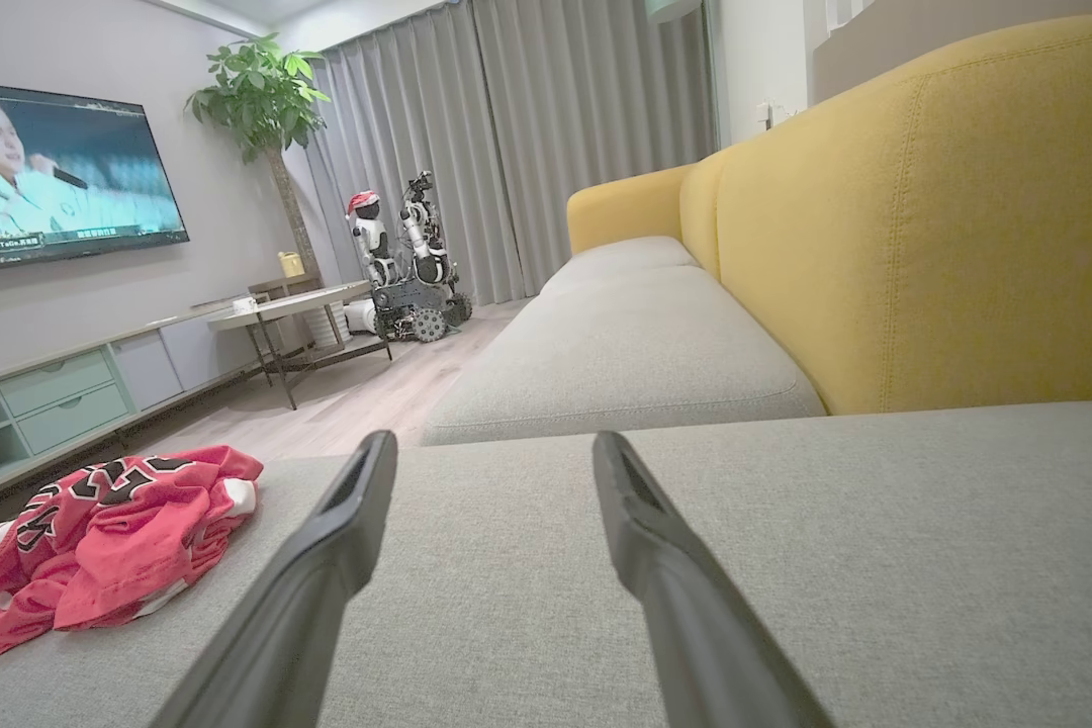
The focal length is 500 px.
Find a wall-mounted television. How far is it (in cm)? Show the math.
Location: (22, 170)
Endpoints: (4, 87), (28, 261)
Size in pixels = sqrt((28 - 4)**2 + (261 - 87)**2) = 176 px
Real size ~ 72.6 cm
Depth = focal length * real size / size in pixels = 500 * 72.6 / 176 = 206.2 cm
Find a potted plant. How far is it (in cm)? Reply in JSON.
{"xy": [260, 97], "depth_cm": 300.3}
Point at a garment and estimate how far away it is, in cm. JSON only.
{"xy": [111, 542], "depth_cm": 39.3}
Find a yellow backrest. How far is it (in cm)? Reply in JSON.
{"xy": [920, 218], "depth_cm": 46.5}
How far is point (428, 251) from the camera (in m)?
3.011
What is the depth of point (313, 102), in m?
3.631
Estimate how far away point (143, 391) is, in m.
2.172
